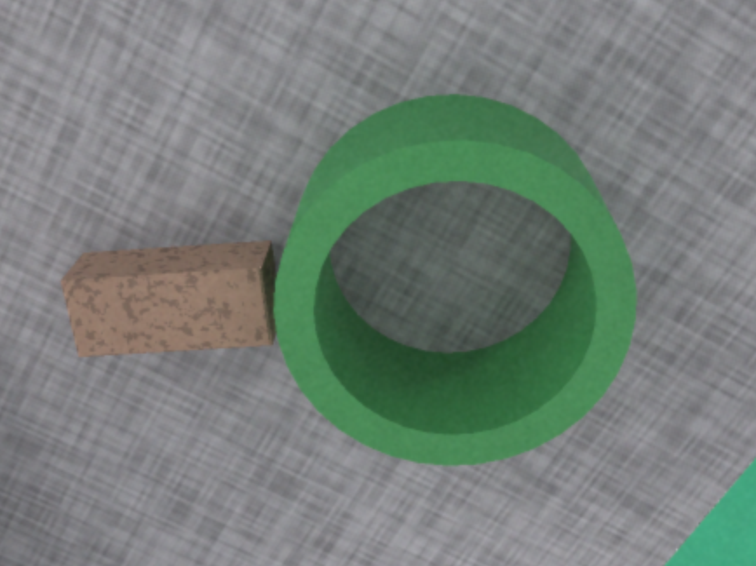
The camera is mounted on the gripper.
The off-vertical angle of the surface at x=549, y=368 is 0 degrees.
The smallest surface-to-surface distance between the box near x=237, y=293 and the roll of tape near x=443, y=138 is 0.7cm.
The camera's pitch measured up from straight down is 25 degrees.
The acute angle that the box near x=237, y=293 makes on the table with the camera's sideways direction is 5 degrees.
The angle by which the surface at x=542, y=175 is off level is 0 degrees.
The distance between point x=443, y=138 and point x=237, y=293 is 8.4cm.
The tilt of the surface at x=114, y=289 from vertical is 89 degrees.
